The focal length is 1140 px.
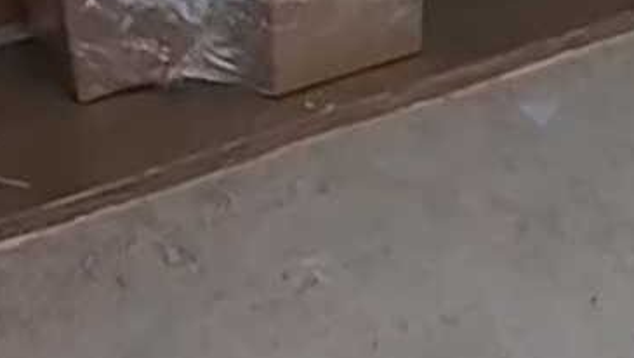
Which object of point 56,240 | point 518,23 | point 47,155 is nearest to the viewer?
point 56,240

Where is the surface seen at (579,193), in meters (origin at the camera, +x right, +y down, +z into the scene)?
(0.320, 0.018, 1.408)

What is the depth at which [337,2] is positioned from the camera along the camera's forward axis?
5.035 ft

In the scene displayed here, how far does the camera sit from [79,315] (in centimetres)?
128.4

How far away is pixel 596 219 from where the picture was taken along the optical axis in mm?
1360

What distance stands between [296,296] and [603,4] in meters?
0.916

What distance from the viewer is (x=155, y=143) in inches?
61.13

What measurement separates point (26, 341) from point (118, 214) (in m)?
0.214

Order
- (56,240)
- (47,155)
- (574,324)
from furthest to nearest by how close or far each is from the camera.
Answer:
1. (47,155)
2. (56,240)
3. (574,324)

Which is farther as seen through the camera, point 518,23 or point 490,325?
point 518,23

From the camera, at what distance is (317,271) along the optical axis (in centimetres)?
131.5

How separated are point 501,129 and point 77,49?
582 mm

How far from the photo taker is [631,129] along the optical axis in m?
1.525

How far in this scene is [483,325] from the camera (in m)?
1.237

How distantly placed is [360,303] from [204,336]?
0.574 ft

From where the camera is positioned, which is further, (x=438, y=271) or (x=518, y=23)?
(x=518, y=23)

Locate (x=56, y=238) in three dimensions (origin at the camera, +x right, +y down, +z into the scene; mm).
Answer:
(-316, 72, 1391)

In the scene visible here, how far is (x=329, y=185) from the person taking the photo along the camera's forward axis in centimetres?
143.6

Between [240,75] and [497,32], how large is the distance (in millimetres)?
492

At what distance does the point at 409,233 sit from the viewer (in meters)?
1.344

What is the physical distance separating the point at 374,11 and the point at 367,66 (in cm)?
7.9

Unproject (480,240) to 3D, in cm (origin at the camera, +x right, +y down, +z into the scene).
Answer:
(18.7, 7.0, 132.3)
